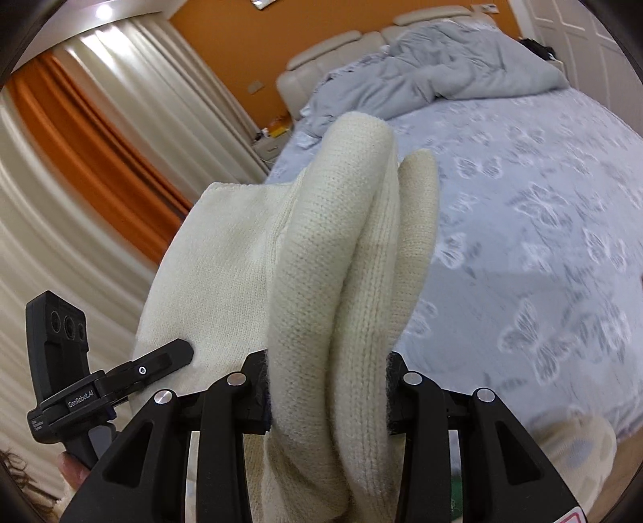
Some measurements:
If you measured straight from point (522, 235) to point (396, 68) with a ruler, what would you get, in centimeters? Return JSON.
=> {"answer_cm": 125.8}
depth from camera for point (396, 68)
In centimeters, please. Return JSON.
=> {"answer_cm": 101.4}
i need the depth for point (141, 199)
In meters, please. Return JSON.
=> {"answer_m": 1.078}
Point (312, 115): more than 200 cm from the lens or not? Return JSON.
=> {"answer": false}
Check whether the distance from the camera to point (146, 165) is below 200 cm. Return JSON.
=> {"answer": true}
